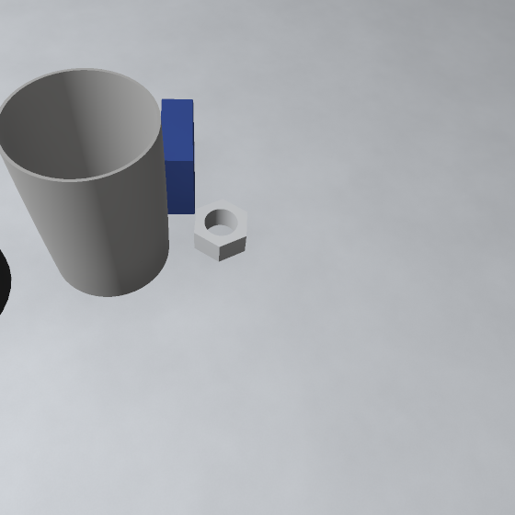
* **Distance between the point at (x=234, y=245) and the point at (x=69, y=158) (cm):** 13
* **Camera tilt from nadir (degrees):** 33
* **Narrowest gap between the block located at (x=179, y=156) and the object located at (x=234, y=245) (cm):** 1
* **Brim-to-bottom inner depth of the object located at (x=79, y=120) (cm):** 12
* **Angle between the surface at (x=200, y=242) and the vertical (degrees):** 1
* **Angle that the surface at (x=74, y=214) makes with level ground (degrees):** 89
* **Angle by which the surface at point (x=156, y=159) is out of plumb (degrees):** 0
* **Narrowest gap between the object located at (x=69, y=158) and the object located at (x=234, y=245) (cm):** 2
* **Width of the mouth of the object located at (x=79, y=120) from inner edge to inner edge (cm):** 8
